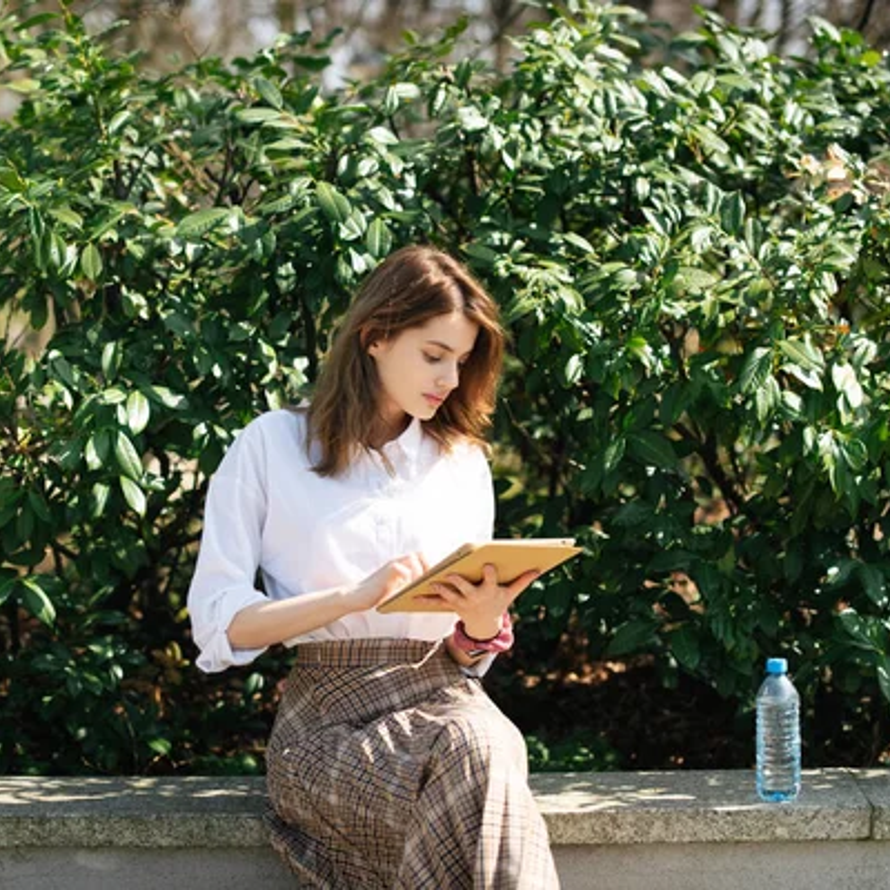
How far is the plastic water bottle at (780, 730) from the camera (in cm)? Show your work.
Opposite edges: (778, 657), (778, 803)
Physical span ≈ 29.7 cm
Apparent span = 803 - 657 = 146 px
Focal length ≈ 1890 px
Depth = focal length × physical span / apparent span = 1890 × 29.7 / 146 = 384.5 cm
